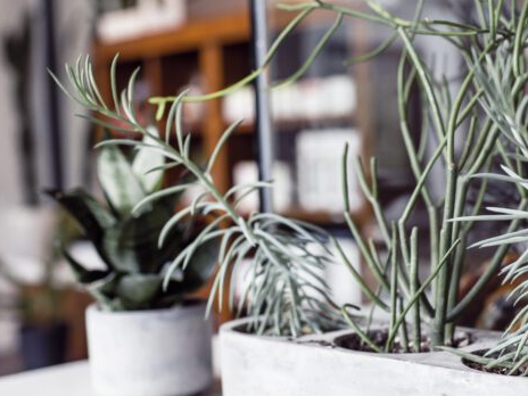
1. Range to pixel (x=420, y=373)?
95.6 cm
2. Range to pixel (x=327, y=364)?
100.4 cm
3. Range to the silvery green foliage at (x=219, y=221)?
109.7 cm
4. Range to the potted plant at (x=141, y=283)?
120.9 cm
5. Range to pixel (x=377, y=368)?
97.7 cm
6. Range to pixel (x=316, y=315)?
110.6 cm
